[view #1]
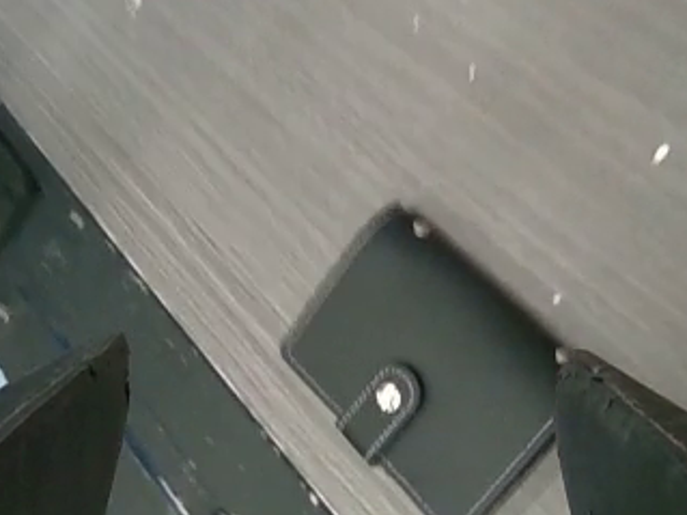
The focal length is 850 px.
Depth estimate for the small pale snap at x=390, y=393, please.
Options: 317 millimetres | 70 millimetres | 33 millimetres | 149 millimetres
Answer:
317 millimetres
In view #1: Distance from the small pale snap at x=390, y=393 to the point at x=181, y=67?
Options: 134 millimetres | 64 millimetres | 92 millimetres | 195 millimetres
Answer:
195 millimetres
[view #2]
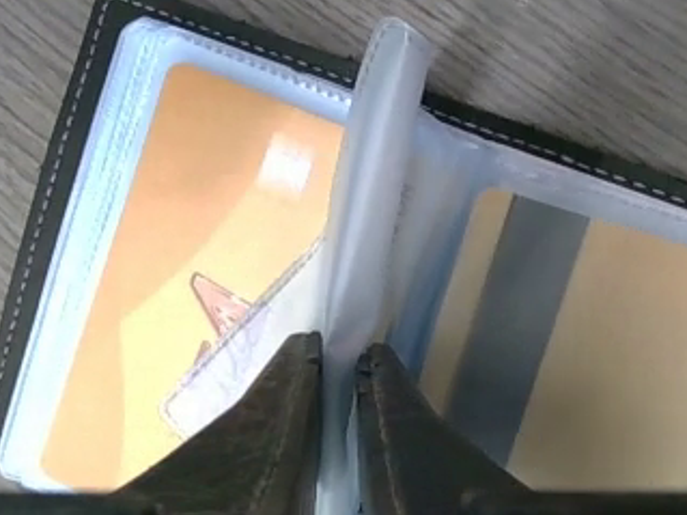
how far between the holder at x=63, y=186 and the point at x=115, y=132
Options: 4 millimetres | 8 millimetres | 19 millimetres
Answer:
19 millimetres
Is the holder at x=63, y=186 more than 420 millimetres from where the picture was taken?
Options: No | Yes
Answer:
No
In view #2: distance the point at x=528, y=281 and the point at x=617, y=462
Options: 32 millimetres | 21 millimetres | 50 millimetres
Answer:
32 millimetres
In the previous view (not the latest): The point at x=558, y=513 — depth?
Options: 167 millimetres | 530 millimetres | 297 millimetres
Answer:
297 millimetres
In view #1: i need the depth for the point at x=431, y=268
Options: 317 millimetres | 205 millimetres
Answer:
317 millimetres
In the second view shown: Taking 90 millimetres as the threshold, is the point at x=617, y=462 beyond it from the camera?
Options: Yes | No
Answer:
Yes
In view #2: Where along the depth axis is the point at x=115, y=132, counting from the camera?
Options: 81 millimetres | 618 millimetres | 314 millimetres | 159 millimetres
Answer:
159 millimetres
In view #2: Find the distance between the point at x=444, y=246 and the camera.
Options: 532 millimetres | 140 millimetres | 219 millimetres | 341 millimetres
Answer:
140 millimetres
